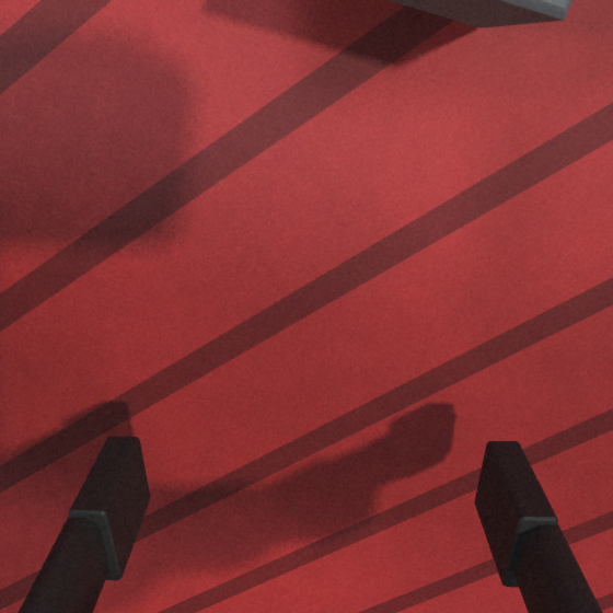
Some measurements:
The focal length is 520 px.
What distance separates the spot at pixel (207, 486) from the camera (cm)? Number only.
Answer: 16.4
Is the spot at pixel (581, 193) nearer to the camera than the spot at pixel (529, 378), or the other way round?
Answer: spot at pixel (581, 193)
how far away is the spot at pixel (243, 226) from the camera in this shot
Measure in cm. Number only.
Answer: 12.6
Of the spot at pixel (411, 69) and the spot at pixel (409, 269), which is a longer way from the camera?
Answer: spot at pixel (409, 269)
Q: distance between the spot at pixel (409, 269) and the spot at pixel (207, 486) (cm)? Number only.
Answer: 9.4
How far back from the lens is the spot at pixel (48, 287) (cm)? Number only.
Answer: 13.3
